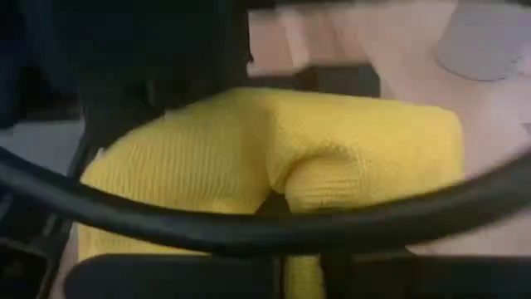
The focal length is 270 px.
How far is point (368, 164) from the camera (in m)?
0.08
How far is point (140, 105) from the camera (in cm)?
10.6
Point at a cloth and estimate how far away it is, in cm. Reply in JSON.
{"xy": [342, 150], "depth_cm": 8.0}
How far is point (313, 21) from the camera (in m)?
0.34
